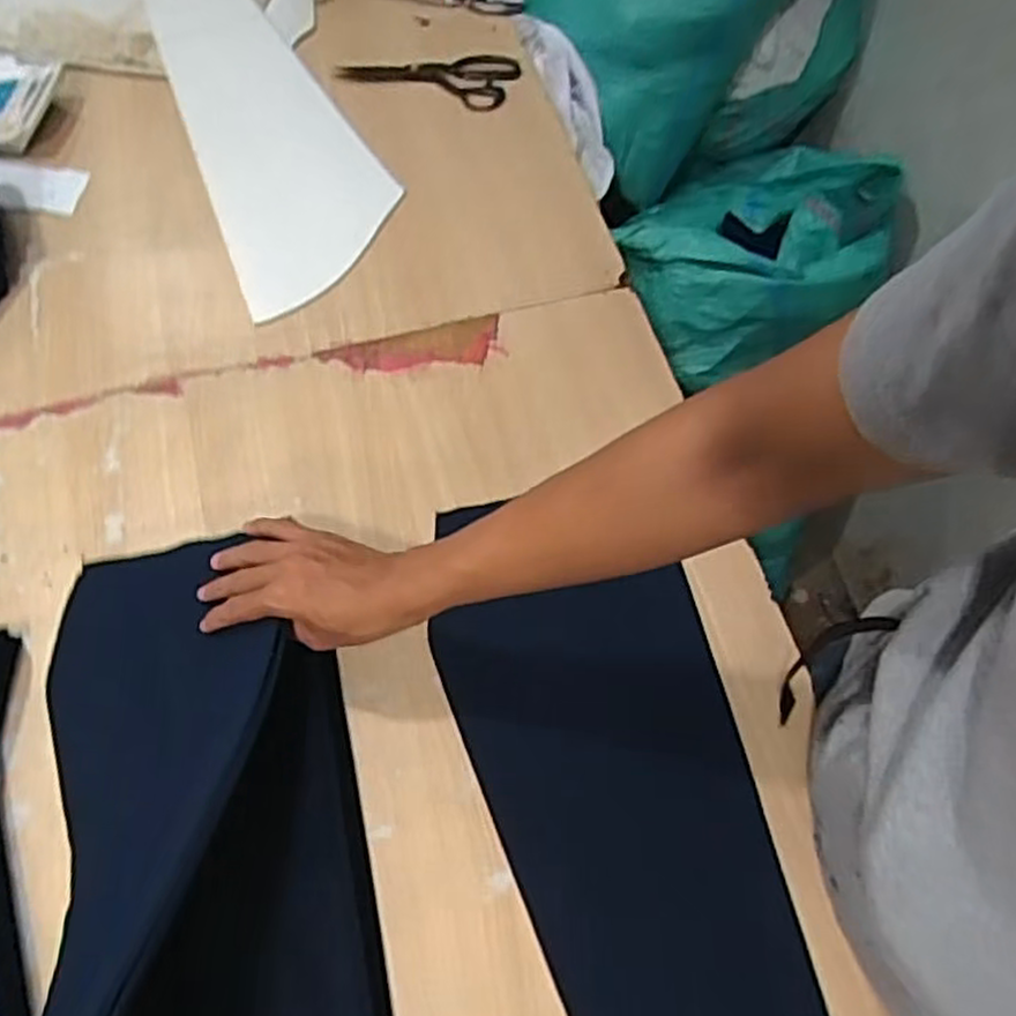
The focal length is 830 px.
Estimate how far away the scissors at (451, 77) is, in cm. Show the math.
Edge pixels: (335, 77), (520, 65)
True size parallel to the image plane ≈ 22.3 cm
Size in pixels = √((520 - 335)² + (77 - 65)²) = 185 px
Depth = focal length × true size / size in pixels = 830 × 22.3 / 185 = 100.0 cm
